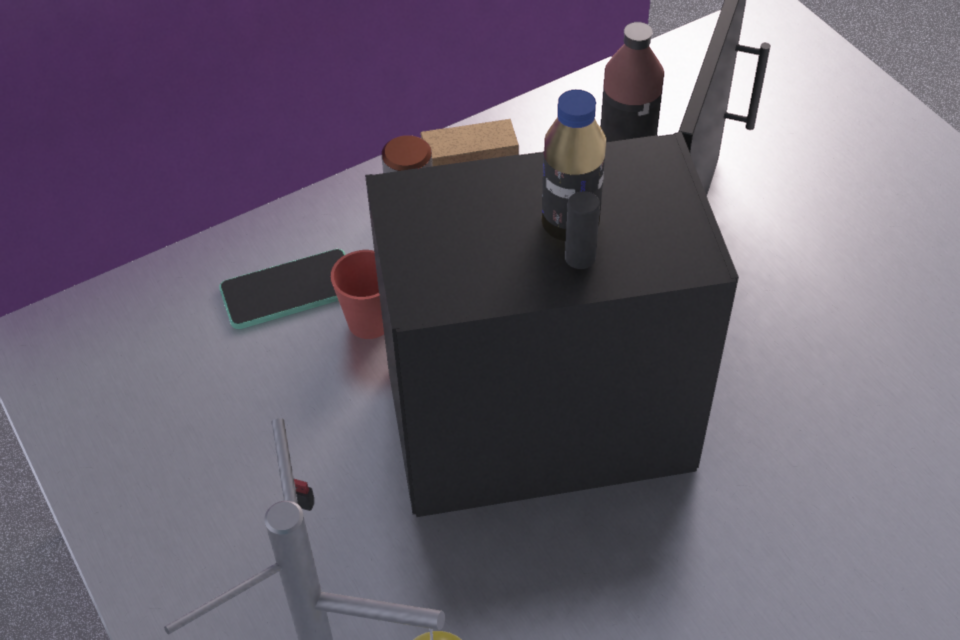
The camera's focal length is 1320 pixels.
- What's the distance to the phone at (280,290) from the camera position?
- 142.3 centimetres
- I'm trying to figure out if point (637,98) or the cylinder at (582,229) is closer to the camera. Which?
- The cylinder at (582,229)
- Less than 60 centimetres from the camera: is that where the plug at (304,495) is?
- No
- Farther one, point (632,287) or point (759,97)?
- Point (759,97)
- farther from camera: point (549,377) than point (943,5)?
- No
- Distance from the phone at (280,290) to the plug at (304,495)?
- 41.1 centimetres
